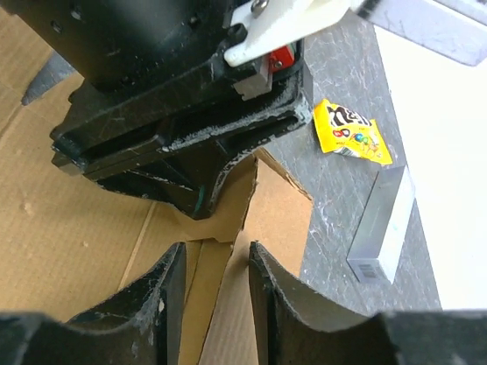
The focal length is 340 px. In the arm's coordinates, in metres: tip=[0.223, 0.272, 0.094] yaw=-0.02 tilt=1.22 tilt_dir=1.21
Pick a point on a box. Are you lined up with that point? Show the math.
Box: pixel (31, 201)
Going straight down, the gripper lands at: (216, 252)
Gap right in the picture: about -0.056 m
Gap up in the picture: about 0.029 m
Picture right, in the arm's axes = (cos(yaw), sin(yaw)) = (cos(-0.02), sin(-0.02)) = (1.000, -0.020)
Picture up, in the arm's axes = (-sin(yaw), cos(yaw)) = (0.020, 1.000)
Move = gap right * picture right + gap up * picture up = -0.056 * (1.000, -0.020) + 0.029 * (0.020, 1.000) = (-0.055, 0.030) m
New position = tip + move = (0.223, 0.272) + (-0.055, 0.030) = (0.168, 0.302) m
Length of the move = sqrt((-0.055)^2 + 0.030^2) = 0.063 m
Lined up (within 0.02 m)? 0.063 >= 0.02, so no
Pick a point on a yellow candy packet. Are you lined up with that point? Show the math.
Yellow candy packet: pixel (350, 132)
Going straight down, the gripper lands at: (216, 252)
Gap right in the picture: about 0.237 m
Gap up in the picture: about 0.143 m
Picture right, in the arm's axes = (cos(yaw), sin(yaw)) = (cos(-0.02), sin(-0.02)) = (1.000, -0.020)
Picture up, in the arm's axes = (-sin(yaw), cos(yaw)) = (0.020, 1.000)
Move = gap right * picture right + gap up * picture up = 0.237 * (1.000, -0.020) + 0.143 * (0.020, 1.000) = (0.240, 0.138) m
New position = tip + move = (0.223, 0.272) + (0.240, 0.138) = (0.463, 0.410) m
Length of the move = sqrt(0.240^2 + 0.138^2) = 0.277 m
Lined up (within 0.02 m)? 0.277 >= 0.02, so no
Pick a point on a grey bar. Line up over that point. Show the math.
Grey bar: pixel (381, 228)
Going straight down, the gripper lands at: (216, 252)
Gap right in the picture: about 0.303 m
Gap up in the picture: about 0.045 m
Picture right, in the arm's axes = (cos(yaw), sin(yaw)) = (cos(-0.02), sin(-0.02)) = (1.000, -0.020)
Picture up, in the arm's axes = (-sin(yaw), cos(yaw)) = (0.020, 1.000)
Move = gap right * picture right + gap up * picture up = 0.303 * (1.000, -0.020) + 0.045 * (0.020, 1.000) = (0.304, 0.039) m
New position = tip + move = (0.223, 0.272) + (0.304, 0.039) = (0.527, 0.311) m
Length of the move = sqrt(0.304^2 + 0.039^2) = 0.306 m
Lined up to begin with (within 0.02 m)? 0.306 >= 0.02, so no
